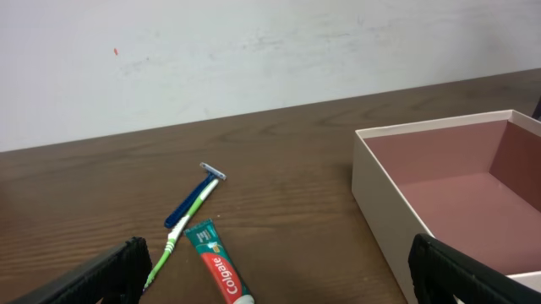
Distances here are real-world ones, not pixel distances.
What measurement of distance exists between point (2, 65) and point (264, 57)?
0.484 metres

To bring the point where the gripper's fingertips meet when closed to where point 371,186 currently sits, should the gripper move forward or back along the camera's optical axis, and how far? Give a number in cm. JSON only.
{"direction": "forward", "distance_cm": 19.2}

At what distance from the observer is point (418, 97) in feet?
1.964

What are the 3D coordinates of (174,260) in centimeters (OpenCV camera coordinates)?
(-10.8, 11.9, 30.1)

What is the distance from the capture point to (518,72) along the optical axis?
665 mm

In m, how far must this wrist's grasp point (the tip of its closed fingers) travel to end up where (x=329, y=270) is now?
0.203

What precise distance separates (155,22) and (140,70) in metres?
0.098

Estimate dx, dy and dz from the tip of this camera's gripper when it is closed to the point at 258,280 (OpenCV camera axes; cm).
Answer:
(-1.3, 9.3, 17.5)

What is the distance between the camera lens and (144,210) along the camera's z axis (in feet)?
1.236

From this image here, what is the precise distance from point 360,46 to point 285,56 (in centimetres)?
16.2

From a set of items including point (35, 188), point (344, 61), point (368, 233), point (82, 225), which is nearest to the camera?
point (368, 233)

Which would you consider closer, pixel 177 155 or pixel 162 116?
pixel 177 155

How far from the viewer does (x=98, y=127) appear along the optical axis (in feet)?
1.933

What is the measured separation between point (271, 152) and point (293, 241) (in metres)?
0.193

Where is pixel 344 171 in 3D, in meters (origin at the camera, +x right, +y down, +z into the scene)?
(0.106, 0.027, 0.405)

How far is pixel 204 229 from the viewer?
1.057 feet

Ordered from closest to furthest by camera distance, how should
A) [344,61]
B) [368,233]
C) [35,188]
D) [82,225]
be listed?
[368,233]
[82,225]
[35,188]
[344,61]

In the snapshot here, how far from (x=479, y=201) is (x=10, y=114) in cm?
81.9

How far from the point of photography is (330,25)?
1.799ft

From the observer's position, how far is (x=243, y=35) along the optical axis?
534mm

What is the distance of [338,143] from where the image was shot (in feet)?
1.550

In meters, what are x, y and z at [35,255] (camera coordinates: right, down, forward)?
(-0.285, 0.124, 0.327)

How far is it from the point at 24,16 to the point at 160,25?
0.222 m

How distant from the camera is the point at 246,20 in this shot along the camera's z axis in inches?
20.54

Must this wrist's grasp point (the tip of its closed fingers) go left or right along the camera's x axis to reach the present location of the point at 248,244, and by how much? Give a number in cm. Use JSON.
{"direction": "left", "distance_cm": 2.6}

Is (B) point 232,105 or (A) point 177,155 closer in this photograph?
(A) point 177,155

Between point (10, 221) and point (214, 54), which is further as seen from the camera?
point (214, 54)
